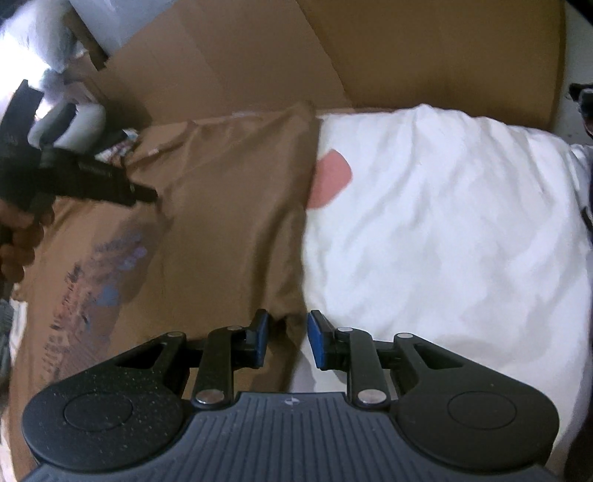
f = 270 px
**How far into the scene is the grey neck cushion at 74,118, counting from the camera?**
The camera is 17.8 in from the grey neck cushion at 74,118.

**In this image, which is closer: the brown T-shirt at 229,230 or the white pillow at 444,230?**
The closer one is the white pillow.

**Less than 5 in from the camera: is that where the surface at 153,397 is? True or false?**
True

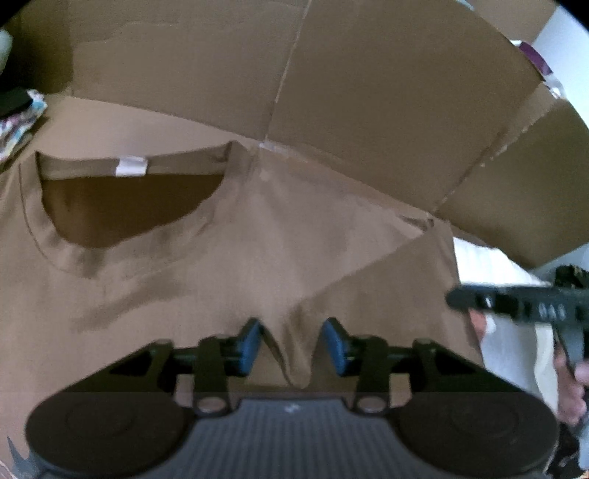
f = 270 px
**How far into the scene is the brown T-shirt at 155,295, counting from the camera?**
The camera is 6.1 in from the brown T-shirt at 155,295.

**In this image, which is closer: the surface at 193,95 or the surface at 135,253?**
The closer one is the surface at 135,253.

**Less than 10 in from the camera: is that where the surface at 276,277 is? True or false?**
True

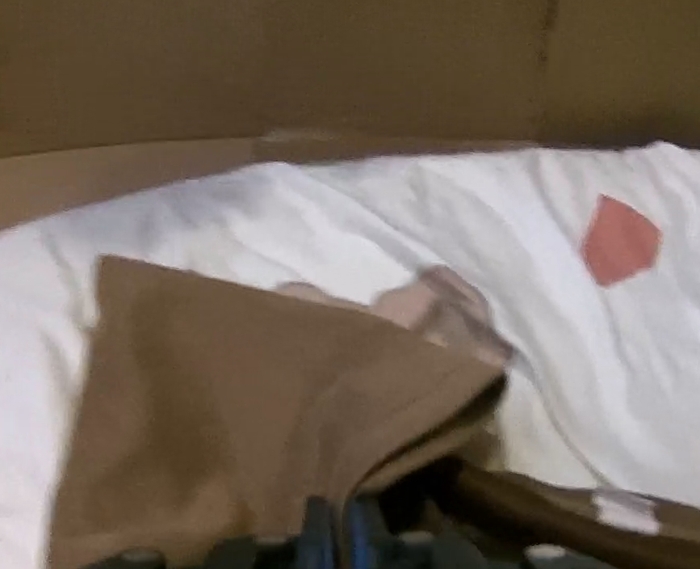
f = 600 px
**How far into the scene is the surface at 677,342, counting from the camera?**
The camera is 12.1 in from the surface at 677,342.

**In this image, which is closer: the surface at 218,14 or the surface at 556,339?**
The closer one is the surface at 556,339.

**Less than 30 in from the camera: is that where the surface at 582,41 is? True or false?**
True

